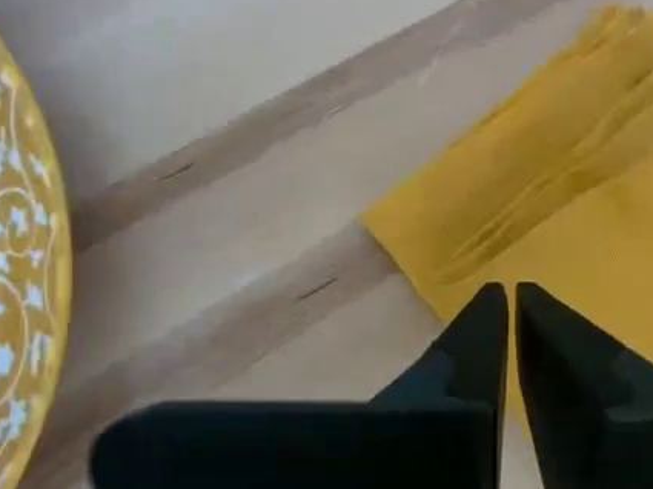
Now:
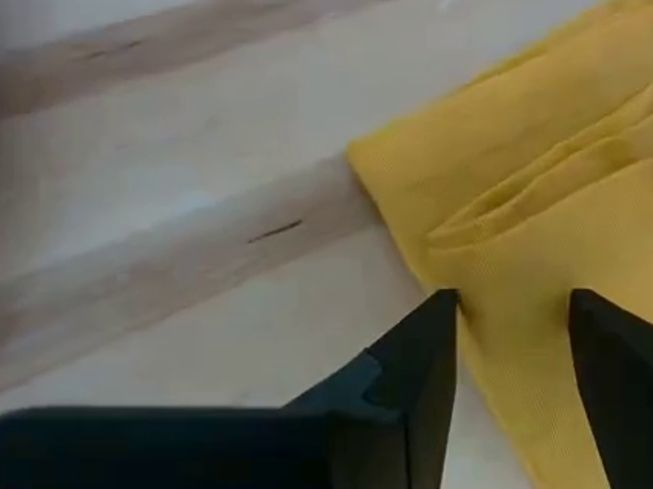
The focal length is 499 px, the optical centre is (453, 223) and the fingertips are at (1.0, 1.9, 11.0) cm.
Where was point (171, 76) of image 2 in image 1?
[220, 182]
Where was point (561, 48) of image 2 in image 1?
[522, 102]
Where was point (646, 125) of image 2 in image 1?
[601, 153]
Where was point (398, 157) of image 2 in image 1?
[403, 215]
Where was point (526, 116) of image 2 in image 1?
[500, 164]
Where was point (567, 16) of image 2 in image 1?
[527, 72]
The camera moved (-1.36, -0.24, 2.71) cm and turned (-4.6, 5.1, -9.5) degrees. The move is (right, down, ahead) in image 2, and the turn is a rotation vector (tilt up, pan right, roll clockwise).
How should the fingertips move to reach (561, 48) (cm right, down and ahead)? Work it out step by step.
Same point in image 1: (522, 102)
Lens distortion: small
Corrected for the turn = (522, 102) rotated by (4.6, -5.1, 9.5) degrees = (501, 70)
Parallax in x = 501 - 561 = -60 px
Pixels from centre = 501 - 453 = 48 px
Depth = (focal length × move right - pixels from centre × move ahead) / parallax = (499 × (-1.36) - 48 × 2.71) / (-60) = (-678.64 - 130.08) / (-60) = -808.72 / (-60) = 13.5 cm
Right of the camera = (x - centre x) × depth / focal length = (561 - 453) × 13.5 / 499 = 2.9 cm
Down from the camera = (y - centre y) × depth / focal length = (48 - 223) × 13.5 / 499 = -4.7 cm
Offset = (right, down, depth) - fingertips = (2.9, -4.7, 13.5) - (1.0, 1.9, 11.0) = (1.9, -6.6, 2.5) cm
Between the fingers? no
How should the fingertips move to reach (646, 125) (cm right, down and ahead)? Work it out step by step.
Same point in image 1: (601, 153)
Lens distortion: small
Corrected for the turn = (601, 153) rotated by (4.6, -5.1, 9.5) degrees = (568, 136)
Parallax in x = 568 - 646 = -78 px
Pixels from centre = 568 - 453 = 115 px
Depth = (focal length × move right - pixels from centre × move ahead) / parallax = (499 × (-1.36) - 115 × 2.71) / (-78) = (-678.64 - 311.65) / (-78) = -990.29 / (-78) = 12.7 cm
Right of the camera = (x - centre x) × depth / focal length = (646 - 453) × 12.7 / 499 = 4.9 cm
Down from the camera = (y - centre y) × depth / focal length = (125 - 223) × 12.7 / 499 = -2.5 cm
Offset = (right, down, depth) - fingertips = (4.9, -2.5, 12.7) - (1.0, 1.9, 11.0) = (3.9, -4.4, 1.7) cm
Between the fingers? no
